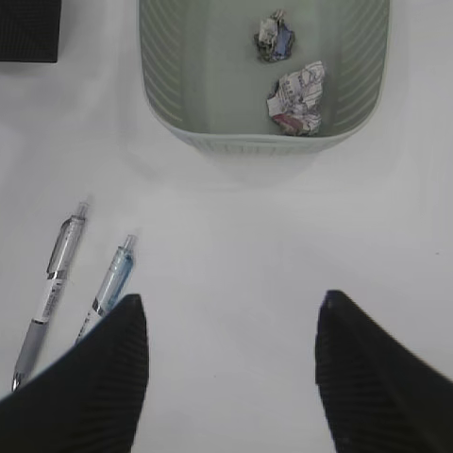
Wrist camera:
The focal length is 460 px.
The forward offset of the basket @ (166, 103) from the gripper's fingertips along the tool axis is 23 centimeters.
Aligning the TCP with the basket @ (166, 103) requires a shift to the left.
